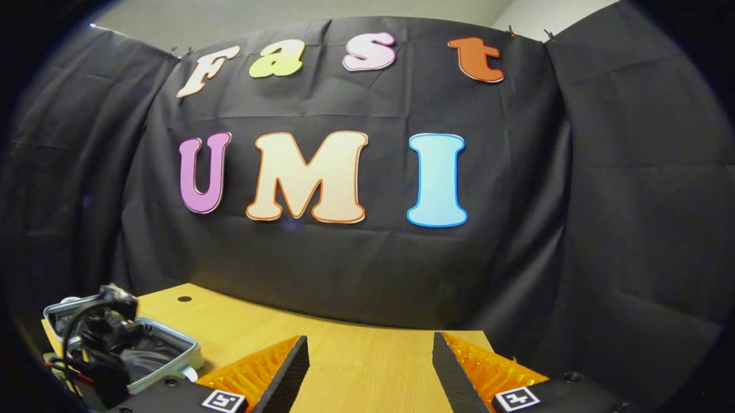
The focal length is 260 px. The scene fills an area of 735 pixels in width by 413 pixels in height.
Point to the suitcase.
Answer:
(173, 345)

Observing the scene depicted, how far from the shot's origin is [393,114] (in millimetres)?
745

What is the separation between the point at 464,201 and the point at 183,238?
97.8 centimetres

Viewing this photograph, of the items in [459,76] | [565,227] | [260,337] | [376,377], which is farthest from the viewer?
[459,76]

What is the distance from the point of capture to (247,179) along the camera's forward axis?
73.9 centimetres

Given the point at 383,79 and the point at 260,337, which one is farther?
the point at 383,79

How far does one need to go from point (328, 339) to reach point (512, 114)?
3.127ft

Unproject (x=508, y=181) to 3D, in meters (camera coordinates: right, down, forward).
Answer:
(0.417, -0.093, 0.671)

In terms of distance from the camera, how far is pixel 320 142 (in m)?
0.75

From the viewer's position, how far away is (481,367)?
0.09 meters

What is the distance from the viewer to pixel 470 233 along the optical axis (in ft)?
2.21

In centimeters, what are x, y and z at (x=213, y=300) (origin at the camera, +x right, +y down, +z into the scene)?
(-53.8, 35.5, 70.2)

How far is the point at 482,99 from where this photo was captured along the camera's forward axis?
2.333ft

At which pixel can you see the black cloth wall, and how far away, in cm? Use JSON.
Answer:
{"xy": [373, 267], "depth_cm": 69.5}

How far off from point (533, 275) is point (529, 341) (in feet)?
0.97

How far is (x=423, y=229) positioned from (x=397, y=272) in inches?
6.10

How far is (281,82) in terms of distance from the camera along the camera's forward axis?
2.552ft

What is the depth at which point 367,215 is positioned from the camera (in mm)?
714

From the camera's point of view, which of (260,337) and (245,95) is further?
(245,95)
